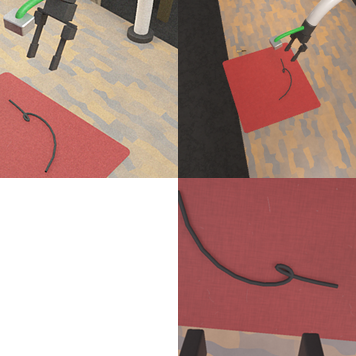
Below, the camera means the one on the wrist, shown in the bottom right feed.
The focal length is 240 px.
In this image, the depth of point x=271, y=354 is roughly 36.1cm.
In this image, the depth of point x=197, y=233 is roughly 30.8cm.
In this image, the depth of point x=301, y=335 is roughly 35.7cm.
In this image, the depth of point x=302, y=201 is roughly 31.3cm.
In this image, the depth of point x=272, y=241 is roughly 32.1cm.
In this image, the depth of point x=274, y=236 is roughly 32.0cm.
